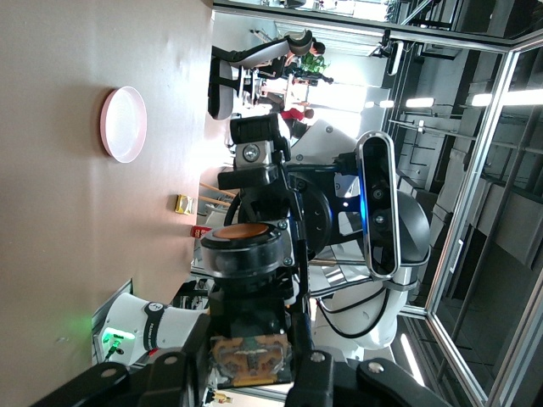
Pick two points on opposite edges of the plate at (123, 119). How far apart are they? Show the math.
Actual size ≈ 18.0 cm
Edge pixels: (123, 87), (123, 162)
Size in pixels = 162 − 87 = 75 px
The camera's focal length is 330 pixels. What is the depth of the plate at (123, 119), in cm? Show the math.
Distance = focal length × actual size ÷ size in pixels = 330 × 18.0 ÷ 75 = 79.2 cm
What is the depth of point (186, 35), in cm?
110.1
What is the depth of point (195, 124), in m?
1.351
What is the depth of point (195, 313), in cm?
92.5
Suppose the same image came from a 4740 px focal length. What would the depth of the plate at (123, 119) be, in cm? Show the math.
Distance = focal length × actual size ÷ size in pixels = 4740 × 18.0 ÷ 75 = 1137.6 cm
